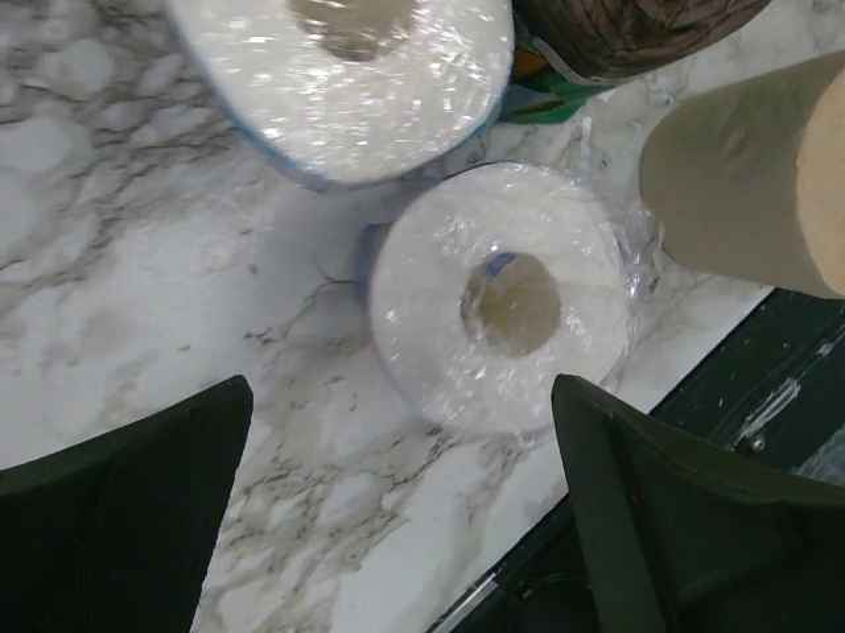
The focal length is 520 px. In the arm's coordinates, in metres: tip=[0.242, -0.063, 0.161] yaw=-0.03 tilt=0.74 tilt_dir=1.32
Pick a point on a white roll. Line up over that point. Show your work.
White roll: at (497, 282)
Where the gripper would land: (385, 357)
Offset right in the image ≈ 0.041 m
Offset up in the image ≈ 0.026 m
Image right, in the arm's axes = (cos(yaw), sin(yaw)) = (cos(-0.03), sin(-0.03)) = (1.000, -0.030)
Image up, in the arm's axes = (-sin(yaw), cos(yaw)) = (0.030, 1.000)
Move = offset right * image right + offset up * image up = 0.041 * (1.000, -0.030) + 0.026 * (0.030, 1.000) = (0.042, 0.025) m
Target = tip + move = (0.242, -0.063) + (0.042, 0.025) = (0.284, -0.038) m
Length of the move = sqrt(0.042^2 + 0.025^2) = 0.049 m
Lined up already (within 0.02 m)? 0.049 >= 0.02, so no
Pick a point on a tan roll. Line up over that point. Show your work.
Tan roll: at (743, 165)
Where the gripper would land: (385, 357)
Offset right in the image ≈ 0.164 m
Offset up in the image ≈ 0.074 m
Image right, in the arm's axes = (cos(yaw), sin(yaw)) = (cos(-0.03), sin(-0.03)) = (1.000, -0.030)
Image up, in the arm's axes = (-sin(yaw), cos(yaw)) = (0.030, 1.000)
Move = offset right * image right + offset up * image up = 0.164 * (1.000, -0.030) + 0.074 * (0.030, 1.000) = (0.166, 0.069) m
Target = tip + move = (0.242, -0.063) + (0.166, 0.069) = (0.408, 0.006) m
Length of the move = sqrt(0.166^2 + 0.069^2) = 0.180 m
Lined up already (within 0.02 m)? 0.180 >= 0.02, so no
